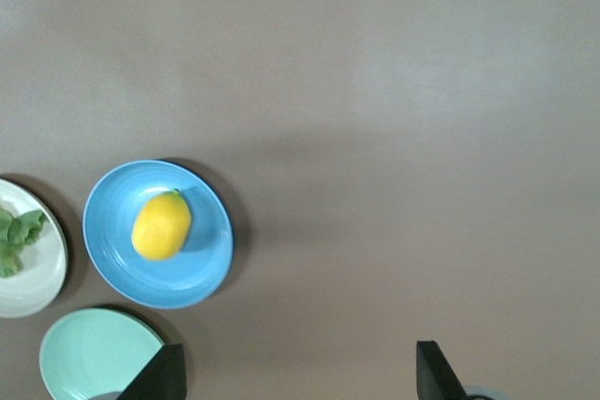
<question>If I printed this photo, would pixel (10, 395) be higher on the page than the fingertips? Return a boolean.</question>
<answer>False.</answer>
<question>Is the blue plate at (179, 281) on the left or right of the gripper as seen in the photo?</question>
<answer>Pretty sure it's left.</answer>
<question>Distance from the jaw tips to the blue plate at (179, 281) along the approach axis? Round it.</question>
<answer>37 centimetres.</answer>
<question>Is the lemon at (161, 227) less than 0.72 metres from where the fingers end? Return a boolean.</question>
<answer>true</answer>
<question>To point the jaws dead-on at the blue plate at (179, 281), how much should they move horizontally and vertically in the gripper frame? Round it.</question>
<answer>Go 19 centimetres left and 9 centimetres down.</answer>
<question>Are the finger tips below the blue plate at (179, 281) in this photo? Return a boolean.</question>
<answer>True.</answer>
